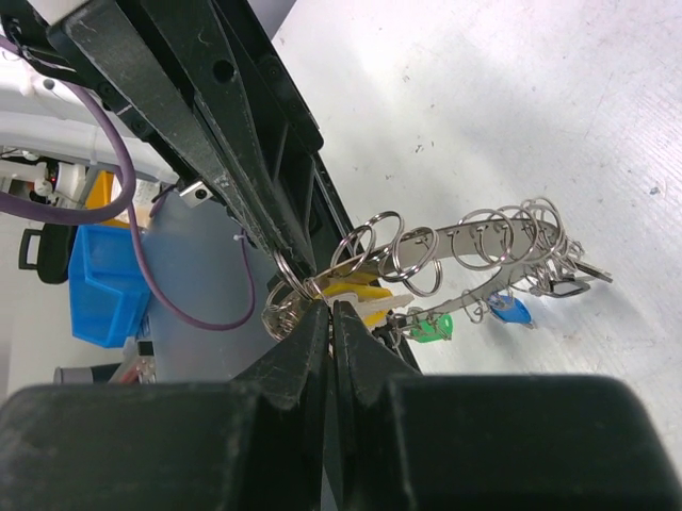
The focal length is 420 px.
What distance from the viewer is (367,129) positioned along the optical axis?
1.531 feet

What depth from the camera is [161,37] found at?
0.505 ft

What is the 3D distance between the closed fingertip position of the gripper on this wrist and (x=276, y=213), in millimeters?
39

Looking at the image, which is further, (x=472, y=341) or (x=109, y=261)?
(x=109, y=261)

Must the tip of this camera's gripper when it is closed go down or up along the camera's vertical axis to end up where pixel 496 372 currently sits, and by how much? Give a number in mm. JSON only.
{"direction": "down", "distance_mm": 73}

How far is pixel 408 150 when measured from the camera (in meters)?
0.419

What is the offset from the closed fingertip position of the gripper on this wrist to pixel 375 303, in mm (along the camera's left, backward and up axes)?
(-18, -20, -1)

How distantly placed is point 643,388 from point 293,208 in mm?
243

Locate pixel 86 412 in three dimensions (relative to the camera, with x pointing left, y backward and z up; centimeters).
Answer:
(1.9, -3.1, -1.2)

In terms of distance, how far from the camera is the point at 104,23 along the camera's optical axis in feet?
0.479

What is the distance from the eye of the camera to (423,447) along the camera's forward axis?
30mm

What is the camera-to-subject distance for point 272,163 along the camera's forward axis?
0.562 ft

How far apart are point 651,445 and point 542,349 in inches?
11.92

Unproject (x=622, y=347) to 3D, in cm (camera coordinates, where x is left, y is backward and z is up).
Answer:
(-18.2, -26.6, -6.0)

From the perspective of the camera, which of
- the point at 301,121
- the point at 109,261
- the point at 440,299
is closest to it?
the point at 301,121

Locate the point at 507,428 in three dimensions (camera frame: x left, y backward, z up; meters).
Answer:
(-0.012, -0.031, -0.013)

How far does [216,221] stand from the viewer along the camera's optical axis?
68.5 centimetres

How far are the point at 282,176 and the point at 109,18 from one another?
87 millimetres

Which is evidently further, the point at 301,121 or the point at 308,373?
the point at 301,121

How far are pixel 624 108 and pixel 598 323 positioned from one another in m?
0.149

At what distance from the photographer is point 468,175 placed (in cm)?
36.6

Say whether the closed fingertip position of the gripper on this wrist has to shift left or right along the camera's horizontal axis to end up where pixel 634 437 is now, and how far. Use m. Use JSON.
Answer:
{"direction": "right", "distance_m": 0.025}

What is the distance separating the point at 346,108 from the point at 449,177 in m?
0.181

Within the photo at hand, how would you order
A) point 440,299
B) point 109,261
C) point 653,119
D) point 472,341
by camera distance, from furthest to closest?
point 109,261
point 440,299
point 472,341
point 653,119

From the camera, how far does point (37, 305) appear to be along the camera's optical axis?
2.328 m

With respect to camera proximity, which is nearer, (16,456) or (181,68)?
(16,456)

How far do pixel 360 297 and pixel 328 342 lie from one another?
62 mm
